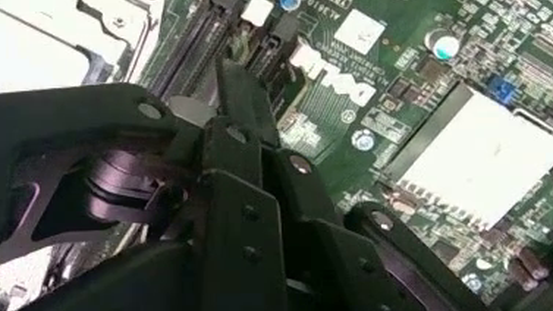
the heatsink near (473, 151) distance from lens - 20.4 cm.
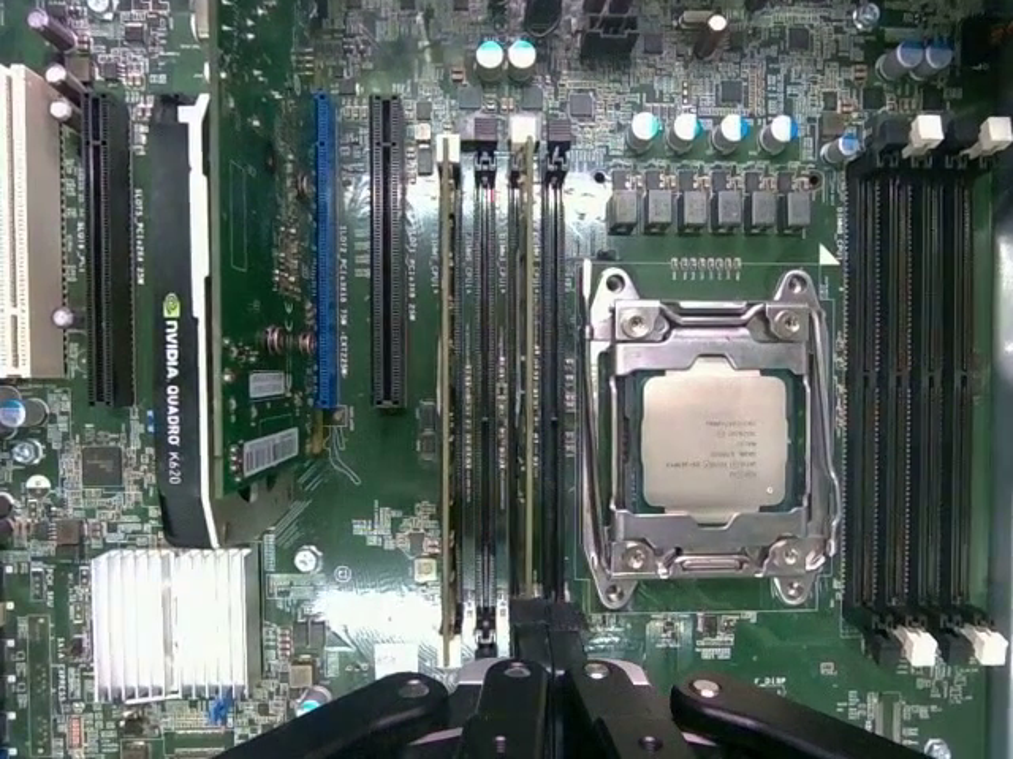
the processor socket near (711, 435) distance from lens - 18.4 cm.
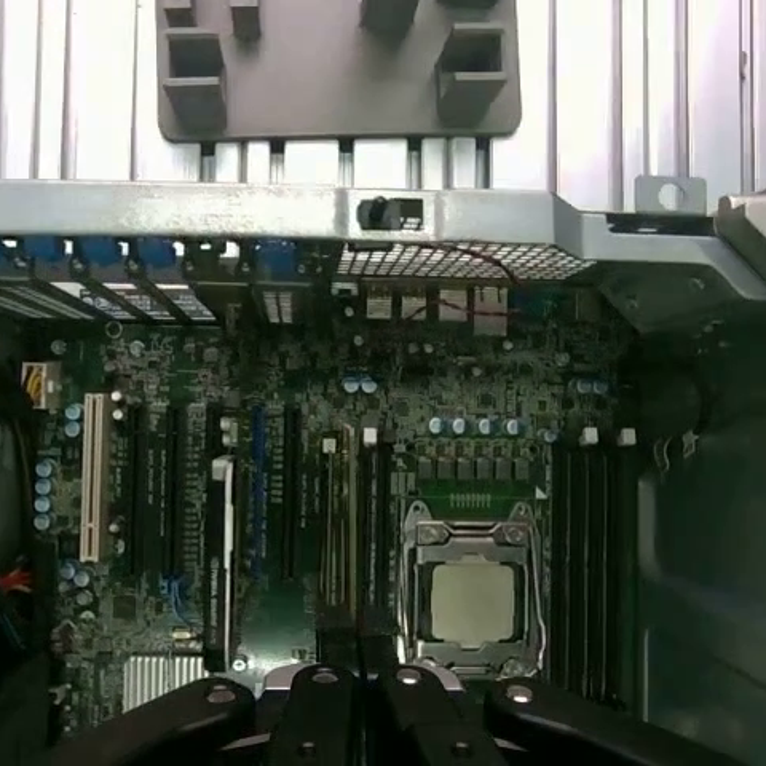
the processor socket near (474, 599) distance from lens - 32.9 cm.
